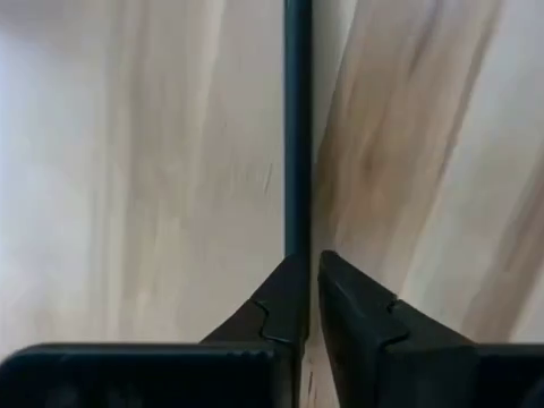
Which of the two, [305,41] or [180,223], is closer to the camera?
[305,41]

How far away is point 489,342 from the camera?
0.437 ft

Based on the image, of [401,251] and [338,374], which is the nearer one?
[338,374]

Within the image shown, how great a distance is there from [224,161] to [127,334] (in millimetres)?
94

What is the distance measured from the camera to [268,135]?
13.1cm

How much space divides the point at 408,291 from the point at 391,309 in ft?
0.243

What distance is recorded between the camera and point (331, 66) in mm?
121

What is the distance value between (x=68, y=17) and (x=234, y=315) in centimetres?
12.9

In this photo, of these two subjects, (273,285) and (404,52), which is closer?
(273,285)

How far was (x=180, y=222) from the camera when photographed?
0.146 metres

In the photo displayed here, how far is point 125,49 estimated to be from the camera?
133mm

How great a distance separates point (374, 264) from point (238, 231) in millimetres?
53

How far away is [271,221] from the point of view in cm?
13.9

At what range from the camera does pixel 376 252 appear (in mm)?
133

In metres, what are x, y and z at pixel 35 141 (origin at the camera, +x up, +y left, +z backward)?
(0.025, 0.095, -0.150)

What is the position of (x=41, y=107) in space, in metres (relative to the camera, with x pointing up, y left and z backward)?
(0.038, 0.090, -0.146)

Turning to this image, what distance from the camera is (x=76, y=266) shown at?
0.162 m

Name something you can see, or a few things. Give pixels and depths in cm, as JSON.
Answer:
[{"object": "black pen", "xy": [298, 113], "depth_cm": 12.4}]
